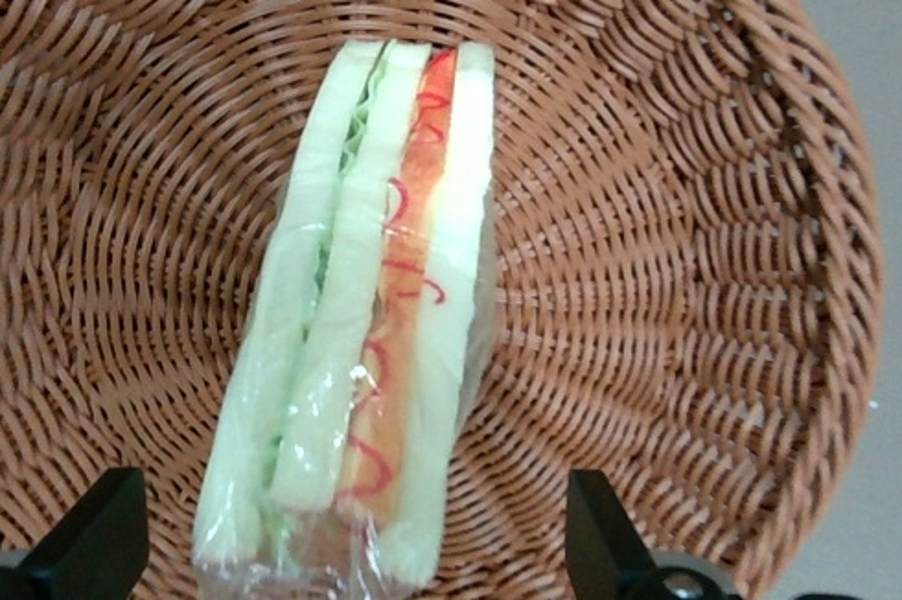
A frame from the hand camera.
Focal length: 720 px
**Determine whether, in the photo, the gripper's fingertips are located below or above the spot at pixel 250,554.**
above

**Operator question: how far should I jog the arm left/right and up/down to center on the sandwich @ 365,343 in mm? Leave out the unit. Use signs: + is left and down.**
-2, -35

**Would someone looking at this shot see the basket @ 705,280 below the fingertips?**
no

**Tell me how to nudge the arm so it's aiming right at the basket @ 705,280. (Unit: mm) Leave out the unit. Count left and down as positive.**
-111, -29

